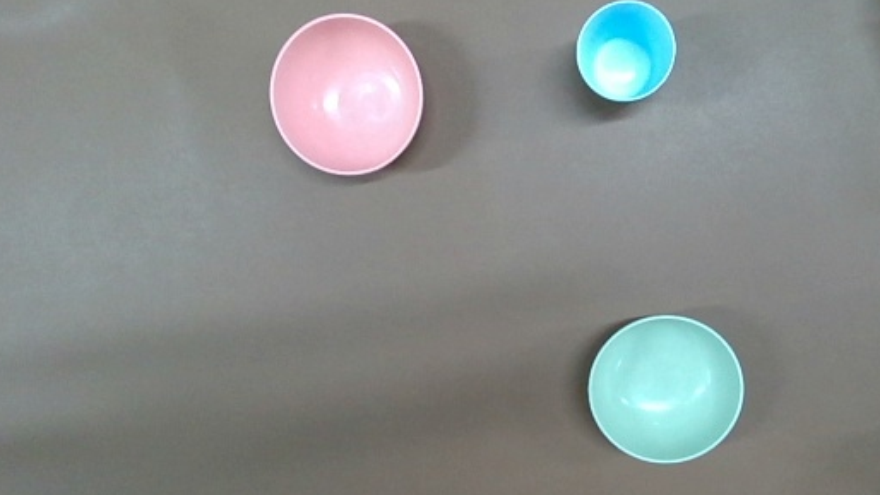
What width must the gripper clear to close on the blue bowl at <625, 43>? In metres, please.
~0.082 metres.
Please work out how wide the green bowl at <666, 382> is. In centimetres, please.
~14.0 centimetres.
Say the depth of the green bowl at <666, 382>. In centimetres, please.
~62.8 centimetres.
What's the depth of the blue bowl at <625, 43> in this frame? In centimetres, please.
~58.3 centimetres.
